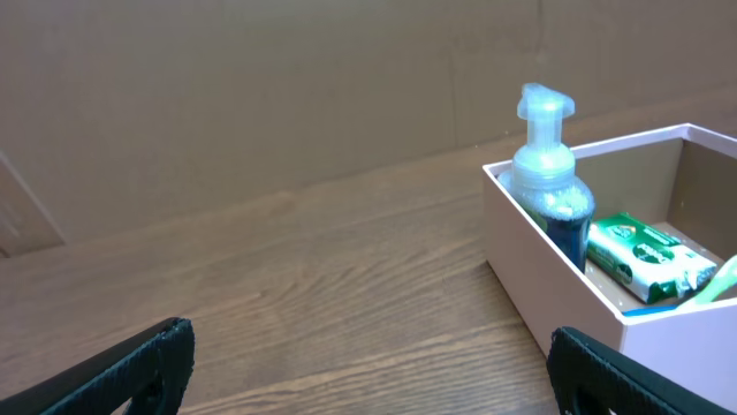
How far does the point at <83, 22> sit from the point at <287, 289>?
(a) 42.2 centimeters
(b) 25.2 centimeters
a

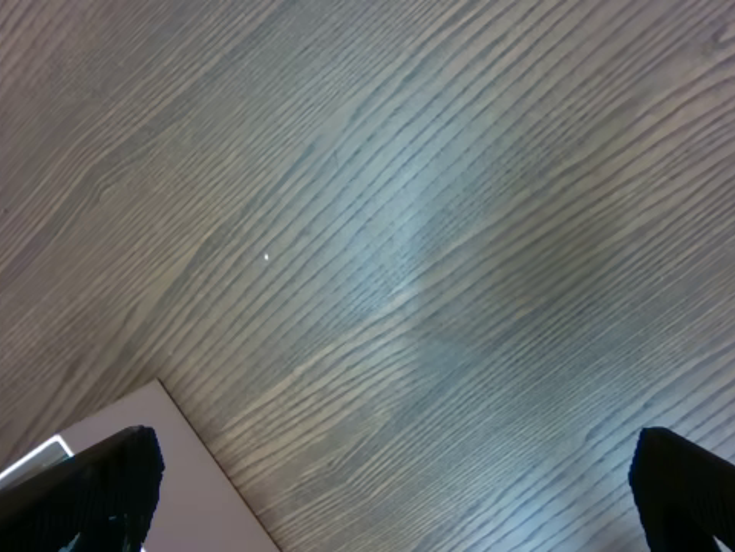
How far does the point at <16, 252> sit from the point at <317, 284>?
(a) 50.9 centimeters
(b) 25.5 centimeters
b

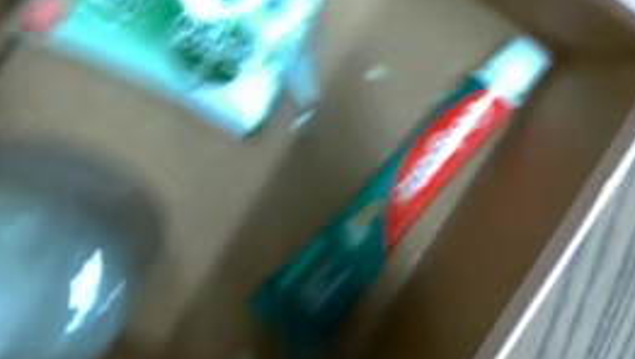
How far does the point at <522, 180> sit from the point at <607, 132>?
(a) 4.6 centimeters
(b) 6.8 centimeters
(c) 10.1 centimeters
a

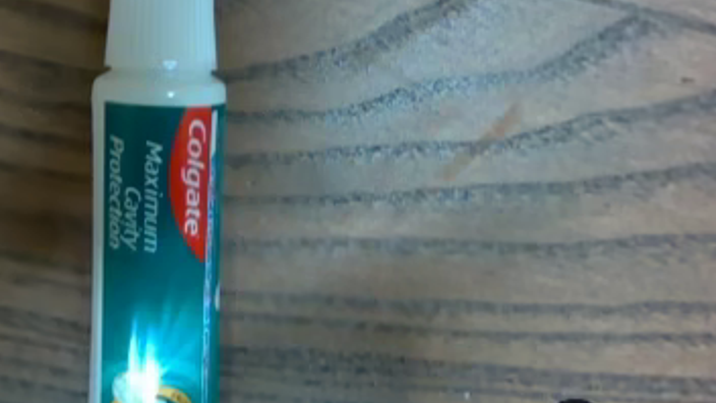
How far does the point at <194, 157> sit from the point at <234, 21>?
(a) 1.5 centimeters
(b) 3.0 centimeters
b

